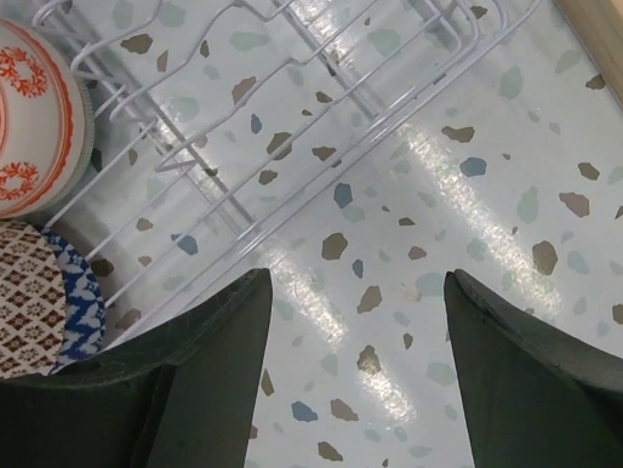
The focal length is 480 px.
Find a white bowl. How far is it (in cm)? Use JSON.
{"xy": [28, 129], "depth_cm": 23.9}
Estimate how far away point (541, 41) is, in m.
0.280
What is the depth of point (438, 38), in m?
0.284
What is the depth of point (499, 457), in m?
0.091
